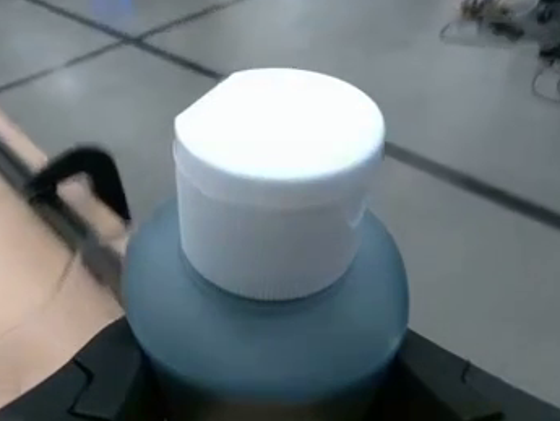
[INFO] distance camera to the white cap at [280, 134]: 6.7 cm
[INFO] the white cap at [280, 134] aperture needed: 2.4 cm
